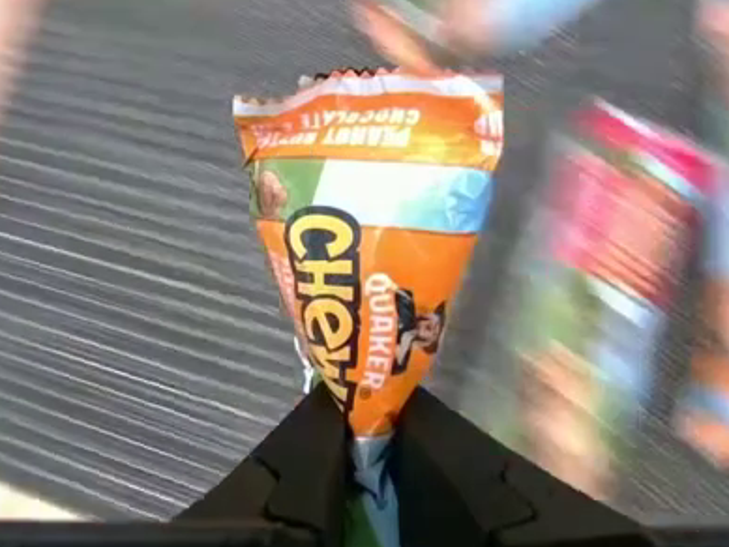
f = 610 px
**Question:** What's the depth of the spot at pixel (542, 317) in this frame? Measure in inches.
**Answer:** about 7.9in

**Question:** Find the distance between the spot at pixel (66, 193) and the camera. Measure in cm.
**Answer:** about 23.2cm

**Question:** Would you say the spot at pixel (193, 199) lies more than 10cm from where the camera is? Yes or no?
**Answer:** yes

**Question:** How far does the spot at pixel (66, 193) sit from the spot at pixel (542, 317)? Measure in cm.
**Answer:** about 18.3cm

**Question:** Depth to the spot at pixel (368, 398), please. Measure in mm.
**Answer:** about 86mm

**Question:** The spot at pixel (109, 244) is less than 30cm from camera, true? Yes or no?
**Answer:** yes

